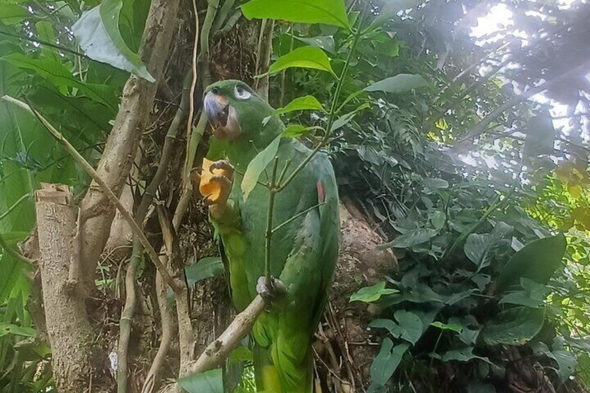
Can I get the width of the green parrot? 12.7 cm
